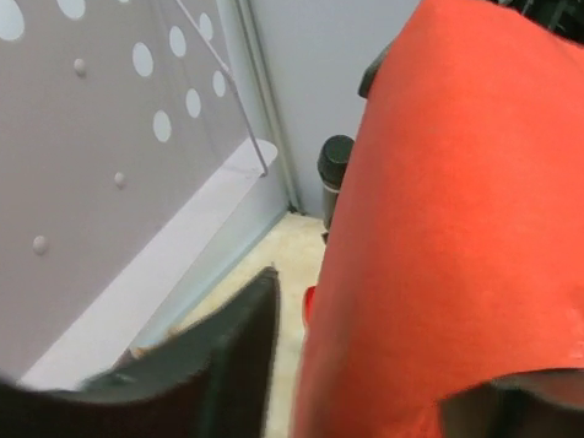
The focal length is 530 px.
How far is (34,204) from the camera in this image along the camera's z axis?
25.8 centimetres

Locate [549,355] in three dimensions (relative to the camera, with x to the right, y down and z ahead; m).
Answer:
(0.039, 0.021, 0.078)

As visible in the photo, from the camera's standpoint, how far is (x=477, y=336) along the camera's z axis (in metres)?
0.08

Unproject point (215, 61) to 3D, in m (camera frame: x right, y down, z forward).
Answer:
(-0.057, -0.120, 0.411)

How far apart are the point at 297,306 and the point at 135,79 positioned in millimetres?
664

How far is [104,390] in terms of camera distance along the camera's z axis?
6.7cm

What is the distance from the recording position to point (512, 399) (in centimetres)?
6.9

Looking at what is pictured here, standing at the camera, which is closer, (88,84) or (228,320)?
(228,320)

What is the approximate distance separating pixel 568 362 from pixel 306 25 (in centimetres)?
95.8

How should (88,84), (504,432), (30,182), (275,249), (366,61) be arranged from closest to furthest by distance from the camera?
1. (504,432)
2. (30,182)
3. (88,84)
4. (366,61)
5. (275,249)

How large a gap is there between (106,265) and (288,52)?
79.6 cm

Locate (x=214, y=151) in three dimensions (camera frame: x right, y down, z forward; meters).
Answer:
(-0.058, -0.051, 0.410)

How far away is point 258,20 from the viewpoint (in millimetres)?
1014

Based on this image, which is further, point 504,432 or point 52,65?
point 52,65

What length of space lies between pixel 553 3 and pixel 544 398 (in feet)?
0.91

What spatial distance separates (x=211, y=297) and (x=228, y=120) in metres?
0.63

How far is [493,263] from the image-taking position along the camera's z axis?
86mm

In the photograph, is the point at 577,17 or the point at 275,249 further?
the point at 275,249

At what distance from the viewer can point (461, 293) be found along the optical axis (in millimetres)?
84

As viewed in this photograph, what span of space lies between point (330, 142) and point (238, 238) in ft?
1.98

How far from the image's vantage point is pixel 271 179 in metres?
1.18

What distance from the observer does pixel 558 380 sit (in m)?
0.07

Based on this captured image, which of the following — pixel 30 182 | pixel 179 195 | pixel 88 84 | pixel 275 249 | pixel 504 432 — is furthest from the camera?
pixel 275 249
